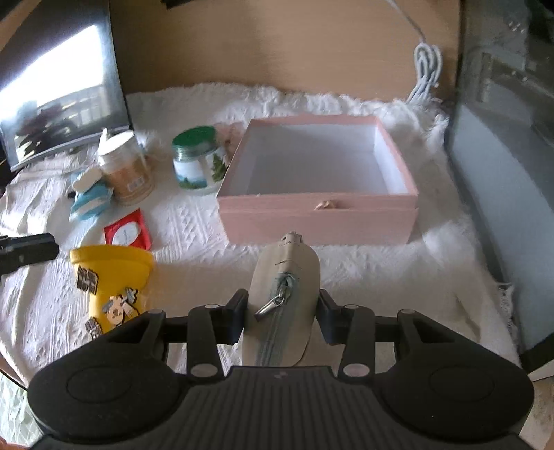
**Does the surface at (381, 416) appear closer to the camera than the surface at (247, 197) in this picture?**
yes

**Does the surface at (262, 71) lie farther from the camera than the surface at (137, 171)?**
yes

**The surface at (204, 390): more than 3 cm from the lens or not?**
yes

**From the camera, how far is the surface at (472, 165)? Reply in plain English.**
The camera is 27 cm from the surface at (472, 165).

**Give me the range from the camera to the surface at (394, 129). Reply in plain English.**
I'd say 37 cm.

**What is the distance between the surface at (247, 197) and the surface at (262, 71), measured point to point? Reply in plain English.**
Close to 30 cm.

